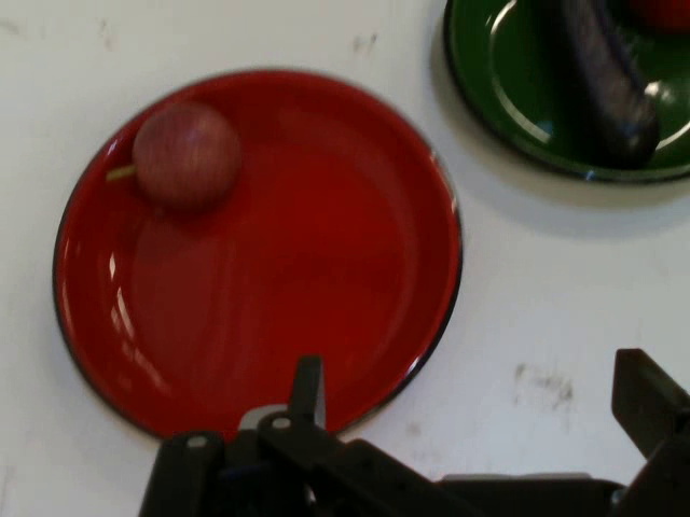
Quick check: how far is point (507,459) from point (436,334) (inches)? A rough figure will do. Reply in plain English.
roughly 3 inches
Quick check: how far is point (341,103) from point (317,323) (inches)? A rough figure will do. Reply in plain English.
roughly 6 inches
Quick check: how far is point (180,365) from point (22,469) (inches)? A rough figure will do. Reply in plain English.
roughly 4 inches
From the camera, how far is point (317,323) (inches)? A rough figure will do. Reply in plain English.
It's about 16 inches away.
Tell me the distance from the camera to point (341,103). [inches] A rough figure will do. Reply in plain English.
Around 17 inches.
Distance of point (507,459) from the lens (inches)? A rough figure will do. Reply in plain English.
Maybe 15 inches.
